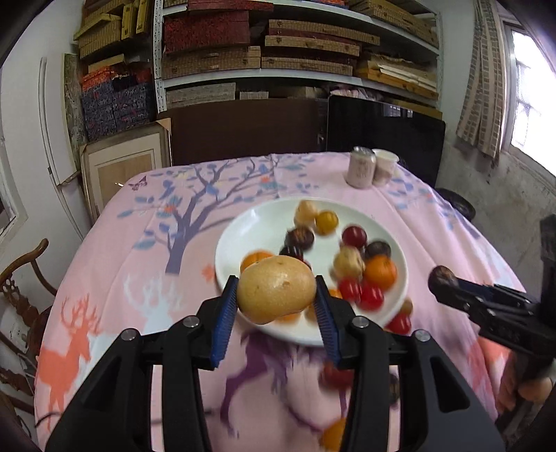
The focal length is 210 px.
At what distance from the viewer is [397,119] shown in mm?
1029

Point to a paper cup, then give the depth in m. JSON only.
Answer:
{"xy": [384, 167], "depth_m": 0.468}

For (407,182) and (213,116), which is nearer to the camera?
(407,182)

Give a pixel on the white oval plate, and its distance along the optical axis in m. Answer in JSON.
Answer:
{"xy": [243, 240], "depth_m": 0.312}

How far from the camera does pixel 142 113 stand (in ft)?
3.138

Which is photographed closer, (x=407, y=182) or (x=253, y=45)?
(x=407, y=182)

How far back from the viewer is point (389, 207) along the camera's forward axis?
1.398 ft

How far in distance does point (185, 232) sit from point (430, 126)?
1.596 m

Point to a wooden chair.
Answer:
(25, 311)

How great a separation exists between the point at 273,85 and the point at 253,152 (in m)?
0.443

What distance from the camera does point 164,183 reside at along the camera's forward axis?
1.612 feet

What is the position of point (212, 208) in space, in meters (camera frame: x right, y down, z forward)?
(-0.121, -0.040, 0.403)

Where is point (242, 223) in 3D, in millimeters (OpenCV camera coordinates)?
(-49, -8, 322)

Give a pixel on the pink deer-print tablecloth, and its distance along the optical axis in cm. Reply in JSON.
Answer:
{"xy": [146, 250], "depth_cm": 30.7}

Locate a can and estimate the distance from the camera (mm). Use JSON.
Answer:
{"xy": [361, 167], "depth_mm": 457}

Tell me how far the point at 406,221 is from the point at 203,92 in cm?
114.6

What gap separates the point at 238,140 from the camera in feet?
3.583

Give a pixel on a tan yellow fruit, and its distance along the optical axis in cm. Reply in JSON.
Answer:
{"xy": [276, 294], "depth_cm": 9.8}

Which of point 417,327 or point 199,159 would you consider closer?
point 417,327

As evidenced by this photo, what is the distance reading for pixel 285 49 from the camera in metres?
0.868

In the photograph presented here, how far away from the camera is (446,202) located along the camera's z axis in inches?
16.87

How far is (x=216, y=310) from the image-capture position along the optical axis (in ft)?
0.271

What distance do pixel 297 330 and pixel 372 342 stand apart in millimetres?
162
